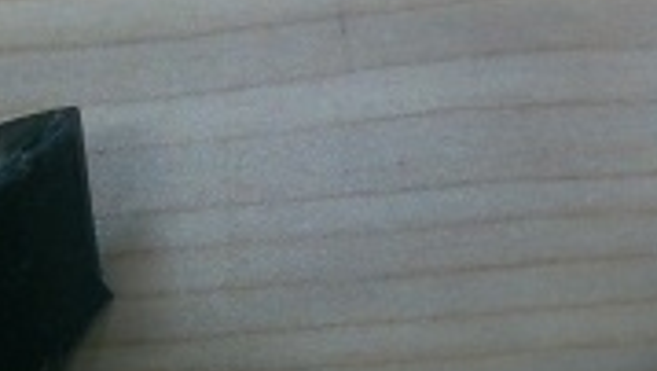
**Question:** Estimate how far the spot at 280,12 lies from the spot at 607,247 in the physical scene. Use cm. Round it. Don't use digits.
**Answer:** Six centimetres.

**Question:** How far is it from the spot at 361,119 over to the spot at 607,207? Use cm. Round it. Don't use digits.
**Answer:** Three centimetres.

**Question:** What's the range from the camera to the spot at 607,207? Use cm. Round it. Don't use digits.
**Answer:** Ten centimetres.

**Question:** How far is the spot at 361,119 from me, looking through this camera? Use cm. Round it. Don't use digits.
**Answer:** Eleven centimetres.

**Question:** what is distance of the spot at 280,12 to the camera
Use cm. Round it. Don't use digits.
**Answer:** Eleven centimetres.

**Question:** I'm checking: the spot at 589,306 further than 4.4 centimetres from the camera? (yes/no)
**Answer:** Yes.

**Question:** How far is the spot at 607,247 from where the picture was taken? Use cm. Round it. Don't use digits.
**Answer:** Ten centimetres.

